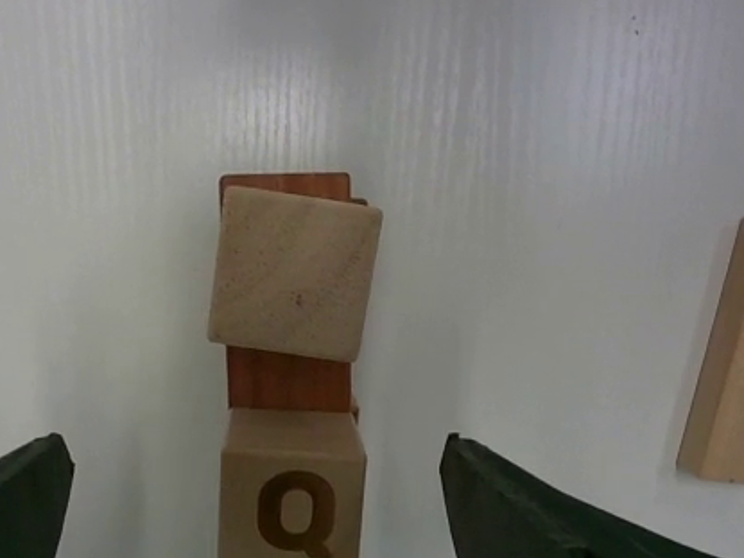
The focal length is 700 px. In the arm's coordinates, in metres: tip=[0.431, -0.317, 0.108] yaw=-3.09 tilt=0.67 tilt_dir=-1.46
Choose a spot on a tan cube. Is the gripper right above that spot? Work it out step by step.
Tan cube: at (291, 463)
Spot straight below the gripper: (252, 454)
Offset right in the image ~ 0.009 m
Offset up in the image ~ 0.002 m
Image right, in the arm's axes = (cos(yaw), sin(yaw)) = (cos(-3.09), sin(-3.09)) = (-0.999, -0.052)
Image up, in the arm's axes = (-sin(yaw), cos(yaw)) = (0.052, -0.999)
Move = offset right * image right + offset up * image up = 0.009 * (-0.999, -0.052) + 0.002 * (0.052, -0.999) = (-0.009, -0.002) m
Goal = tip + move = (0.431, -0.317) + (-0.009, -0.002) = (0.422, -0.319) m
Distance to move = sqrt((-0.009)**2 + (-0.002)**2) = 0.009 m
Lined up (within 0.02 m)? 0.009 < 0.02, so yes
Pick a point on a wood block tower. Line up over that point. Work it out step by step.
Wood block tower: at (296, 239)
Spot straight below the gripper: (252, 454)
Offset right in the image ~ 0.010 m
Offset up in the image ~ 0.046 m
Image right, in the arm's axes = (cos(yaw), sin(yaw)) = (cos(-3.09), sin(-3.09)) = (-0.999, -0.052)
Image up, in the arm's axes = (-sin(yaw), cos(yaw)) = (0.052, -0.999)
Move = offset right * image right + offset up * image up = 0.010 * (-0.999, -0.052) + 0.046 * (0.052, -0.999) = (-0.008, -0.046) m
Goal = tip + move = (0.431, -0.317) + (-0.008, -0.046) = (0.423, -0.363) m
Distance to move = sqrt((-0.008)**2 + (-0.046)**2) = 0.047 m
Lined up to begin with (within 0.02 m)? 0.047 >= 0.02, so no
